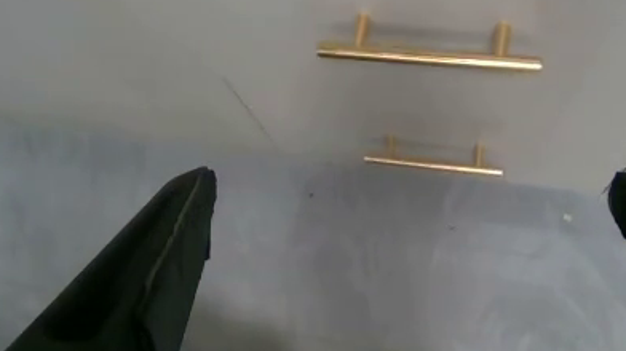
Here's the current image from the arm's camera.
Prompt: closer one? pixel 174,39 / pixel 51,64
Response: pixel 174,39

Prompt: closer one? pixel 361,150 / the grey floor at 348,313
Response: pixel 361,150

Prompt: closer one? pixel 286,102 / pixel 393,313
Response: pixel 286,102

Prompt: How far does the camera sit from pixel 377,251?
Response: 740 mm

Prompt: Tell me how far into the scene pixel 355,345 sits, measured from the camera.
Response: 711 mm

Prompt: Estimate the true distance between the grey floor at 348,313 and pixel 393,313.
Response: 63 mm

